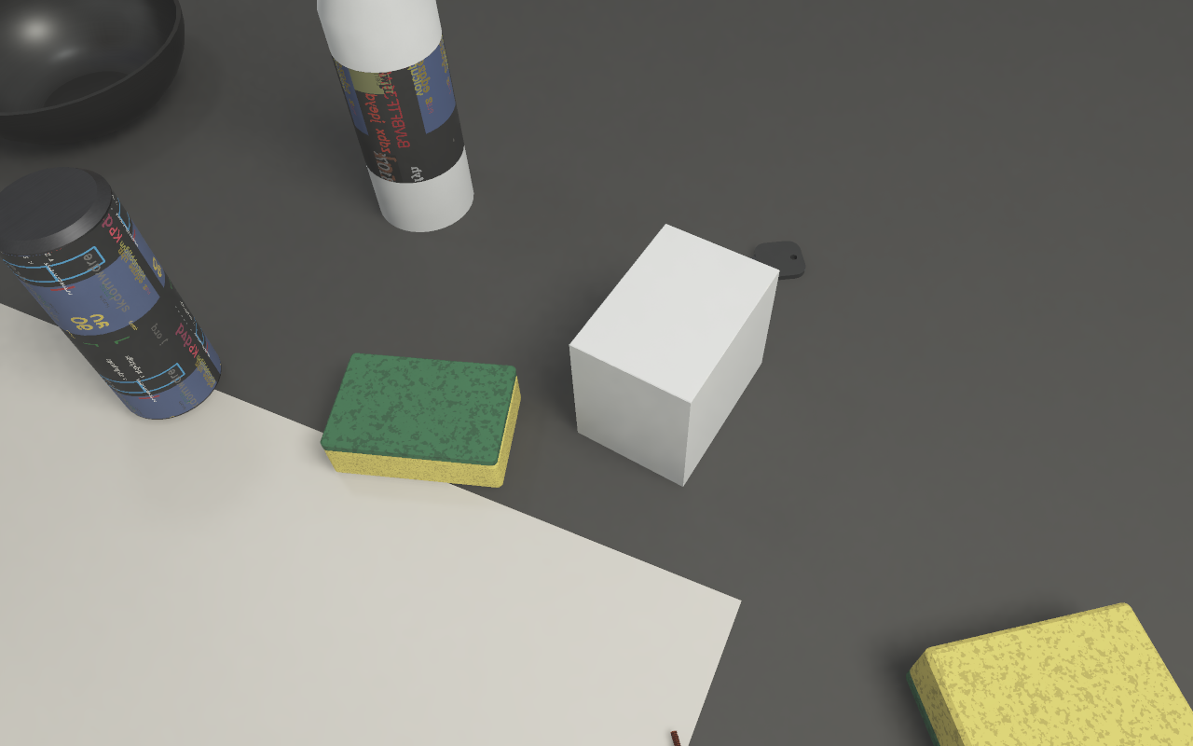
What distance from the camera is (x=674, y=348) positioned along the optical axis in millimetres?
394

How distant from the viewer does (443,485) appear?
44.2 centimetres

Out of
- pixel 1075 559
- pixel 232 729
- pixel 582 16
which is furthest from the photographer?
pixel 582 16

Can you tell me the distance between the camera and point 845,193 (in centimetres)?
55.4

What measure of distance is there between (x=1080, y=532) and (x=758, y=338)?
0.18 meters

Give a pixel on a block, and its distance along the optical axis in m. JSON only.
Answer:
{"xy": [672, 352], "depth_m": 0.393}

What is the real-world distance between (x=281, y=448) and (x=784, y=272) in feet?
0.97

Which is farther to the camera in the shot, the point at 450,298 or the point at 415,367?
the point at 450,298

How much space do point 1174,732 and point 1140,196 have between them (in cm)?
34.4

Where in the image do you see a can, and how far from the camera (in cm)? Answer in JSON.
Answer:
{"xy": [106, 290], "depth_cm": 39.3}

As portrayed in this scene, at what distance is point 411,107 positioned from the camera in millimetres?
475

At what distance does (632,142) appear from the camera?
1.936 ft

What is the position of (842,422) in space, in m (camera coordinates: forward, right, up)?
(0.456, 0.127, -0.026)

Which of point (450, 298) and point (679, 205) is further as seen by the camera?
point (679, 205)

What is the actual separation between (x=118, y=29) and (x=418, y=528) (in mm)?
481

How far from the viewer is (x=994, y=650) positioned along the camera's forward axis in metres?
0.35

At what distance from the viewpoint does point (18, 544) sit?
432mm

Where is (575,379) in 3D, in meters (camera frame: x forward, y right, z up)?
(0.418, -0.010, -0.003)

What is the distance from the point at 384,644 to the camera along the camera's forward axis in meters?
0.40
